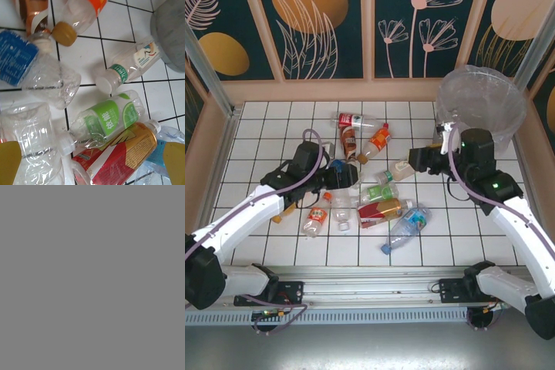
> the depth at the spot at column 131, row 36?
Estimated at 37cm.
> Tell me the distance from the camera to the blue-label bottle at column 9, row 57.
Roughly 18cm from the viewpoint.
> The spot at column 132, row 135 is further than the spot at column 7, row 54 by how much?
8cm, approximately.
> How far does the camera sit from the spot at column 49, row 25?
Estimated at 28cm.
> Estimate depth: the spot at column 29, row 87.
The spot at column 29, row 87 sits about 20cm away.
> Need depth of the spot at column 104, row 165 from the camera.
Around 21cm.
